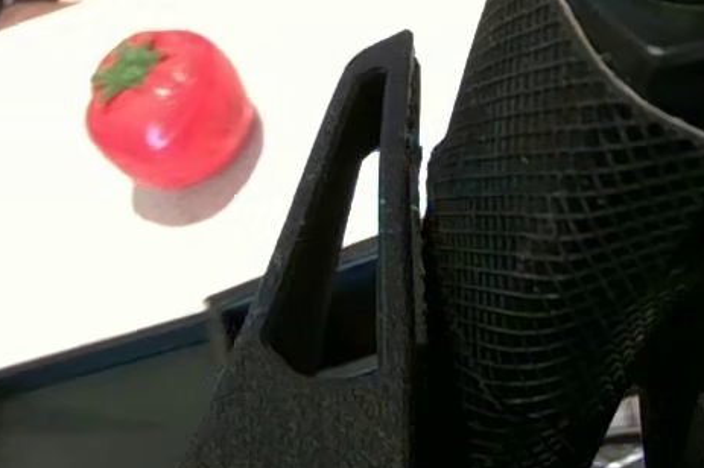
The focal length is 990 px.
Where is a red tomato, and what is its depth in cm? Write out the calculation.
Location: (168, 119)
Edge pixels: (110, 51), (224, 165)
Apparent span = √((224 − 110)² + (165 − 51)²) = 161 px
Physical span ≈ 7.8 cm
Distance from the camera = focal length × physical span ÷ apparent span = 990 × 7.8 ÷ 161 = 48.0 cm
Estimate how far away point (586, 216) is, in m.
0.081
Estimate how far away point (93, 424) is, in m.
0.427
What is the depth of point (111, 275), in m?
0.480
